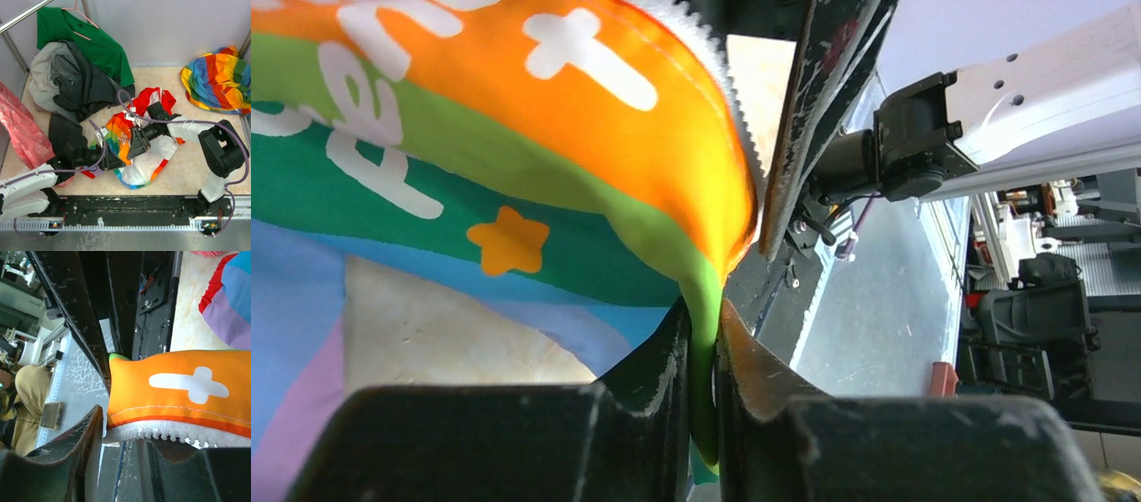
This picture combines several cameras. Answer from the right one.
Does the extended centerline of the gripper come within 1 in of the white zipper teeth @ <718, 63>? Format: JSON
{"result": false}
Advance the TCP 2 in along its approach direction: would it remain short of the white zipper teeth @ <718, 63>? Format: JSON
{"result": false}
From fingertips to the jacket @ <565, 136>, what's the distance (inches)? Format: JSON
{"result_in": 3.0}
